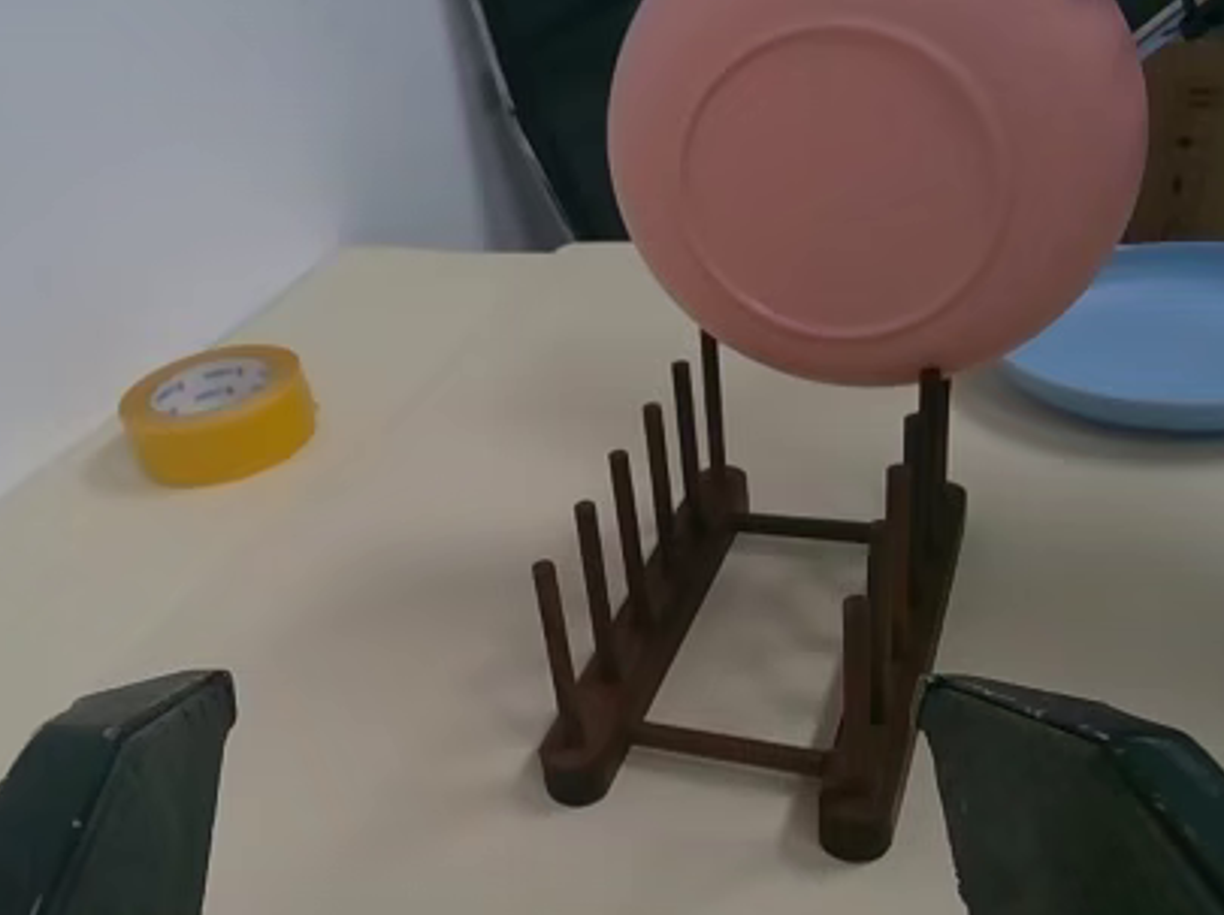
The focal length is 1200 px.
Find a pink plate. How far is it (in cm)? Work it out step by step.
Pixel: (884, 134)
Edges: (612, 131), (1143, 131)
Size in the image = 1143 - 612 = 531 px
Physical size ≈ 15.3 cm
Depth = focal length * physical size / size in the image = 1200 * 15.3 / 531 = 34.6 cm
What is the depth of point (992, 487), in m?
0.508
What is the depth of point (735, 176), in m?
0.367
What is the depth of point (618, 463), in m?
0.407
